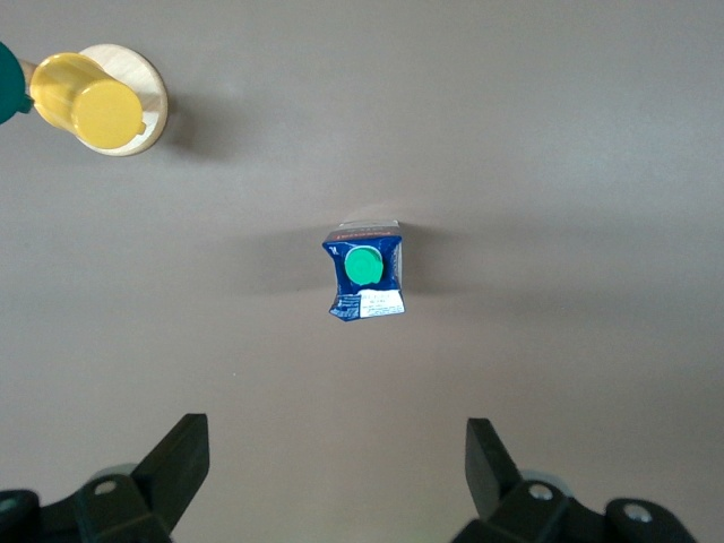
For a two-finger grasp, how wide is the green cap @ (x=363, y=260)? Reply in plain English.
3.4 centimetres, roughly.
